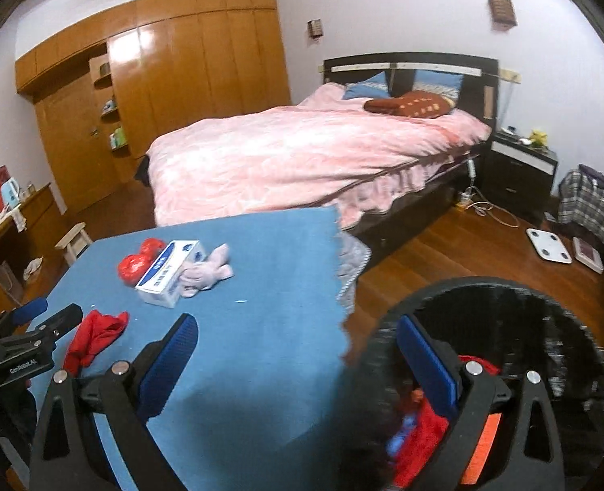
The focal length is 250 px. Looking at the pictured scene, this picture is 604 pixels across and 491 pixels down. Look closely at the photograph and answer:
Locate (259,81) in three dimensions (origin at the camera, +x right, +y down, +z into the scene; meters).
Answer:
(-0.569, -2.219, 2.784)

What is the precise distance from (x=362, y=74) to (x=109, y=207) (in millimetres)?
3151

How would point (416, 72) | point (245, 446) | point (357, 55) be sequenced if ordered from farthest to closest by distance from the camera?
point (357, 55)
point (416, 72)
point (245, 446)

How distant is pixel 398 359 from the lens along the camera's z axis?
18.2cm

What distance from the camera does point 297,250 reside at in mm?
344

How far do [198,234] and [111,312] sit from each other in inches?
8.01

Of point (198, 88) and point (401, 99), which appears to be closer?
point (401, 99)

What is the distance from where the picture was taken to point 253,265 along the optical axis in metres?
0.327

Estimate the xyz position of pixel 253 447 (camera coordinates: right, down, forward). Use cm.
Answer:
(-3.8, 16.0, 14.5)

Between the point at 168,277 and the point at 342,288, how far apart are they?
216 mm

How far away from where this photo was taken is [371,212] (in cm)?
84.6

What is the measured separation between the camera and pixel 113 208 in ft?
7.152

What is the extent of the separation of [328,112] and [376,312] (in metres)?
1.212

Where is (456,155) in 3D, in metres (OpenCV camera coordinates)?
(0.829, -0.486, 1.082)

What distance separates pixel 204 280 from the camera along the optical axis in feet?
0.926

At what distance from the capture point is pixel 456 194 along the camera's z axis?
4.192 ft

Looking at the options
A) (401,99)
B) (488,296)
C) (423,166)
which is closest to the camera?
(488,296)

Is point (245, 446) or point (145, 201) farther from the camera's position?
point (145, 201)

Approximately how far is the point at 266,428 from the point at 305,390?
4.8cm

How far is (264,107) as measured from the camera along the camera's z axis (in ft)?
9.912

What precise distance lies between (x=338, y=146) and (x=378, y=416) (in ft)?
2.483

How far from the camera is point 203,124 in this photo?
159.0cm

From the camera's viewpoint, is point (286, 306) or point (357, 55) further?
point (357, 55)
